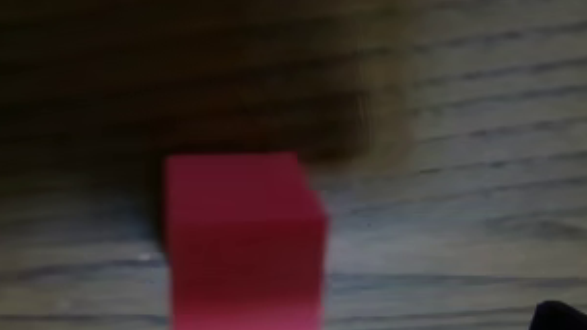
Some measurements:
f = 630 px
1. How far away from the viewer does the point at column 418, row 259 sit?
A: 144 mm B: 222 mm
A
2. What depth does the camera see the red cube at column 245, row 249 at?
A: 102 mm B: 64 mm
A
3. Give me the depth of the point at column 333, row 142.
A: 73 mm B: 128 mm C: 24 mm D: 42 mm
B
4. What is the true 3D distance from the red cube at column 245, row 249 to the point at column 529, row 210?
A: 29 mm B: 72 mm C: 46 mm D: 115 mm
B
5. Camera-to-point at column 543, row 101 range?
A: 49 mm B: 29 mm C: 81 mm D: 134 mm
D
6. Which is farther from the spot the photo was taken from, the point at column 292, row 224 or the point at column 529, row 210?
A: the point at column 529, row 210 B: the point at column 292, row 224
A
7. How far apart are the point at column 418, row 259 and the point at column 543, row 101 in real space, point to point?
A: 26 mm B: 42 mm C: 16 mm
B
